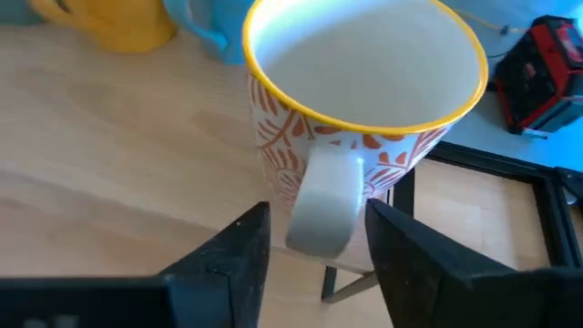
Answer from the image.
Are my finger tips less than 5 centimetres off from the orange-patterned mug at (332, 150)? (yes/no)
Yes
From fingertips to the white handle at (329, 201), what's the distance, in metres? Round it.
The white handle at (329, 201) is 0.03 metres away.
